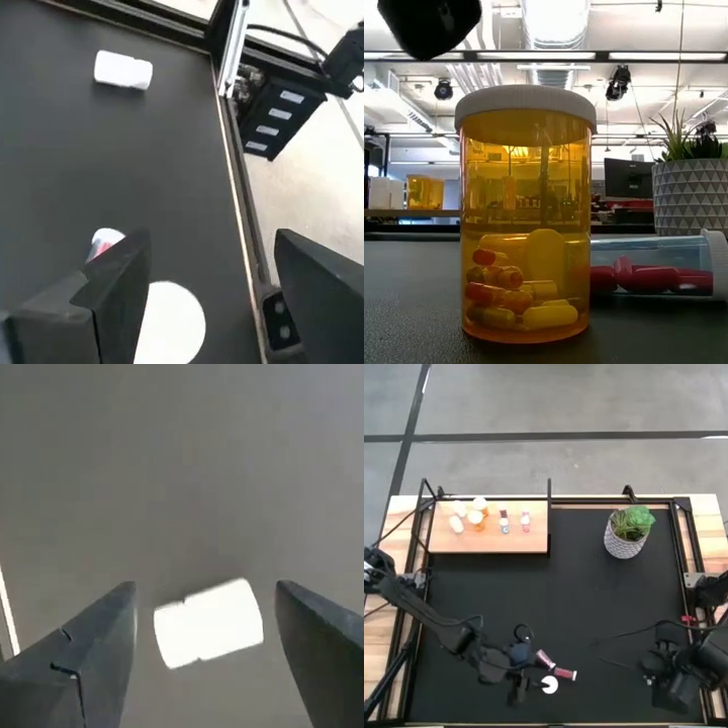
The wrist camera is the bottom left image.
From where the picture was taken, the white bottle at (209, 623) is about 22 cm away.
In the real scene, the white bottle at (209, 623) and the point at (338, 672) are separated by 15 cm, point to point.
From the point at (293, 607) to the point at (142, 373) it is 19 cm.
Measured in 3D, the distance from the point at (119, 460) to the point at (351, 690) is 20 cm.
Out of the point at (151, 617) and the point at (293, 607), the one further from the camera is the point at (151, 617).
As far as I can tell, the point at (338, 672) is 7 cm from the camera.
The z-distance from the camera to the point at (351, 690) is 7 cm.
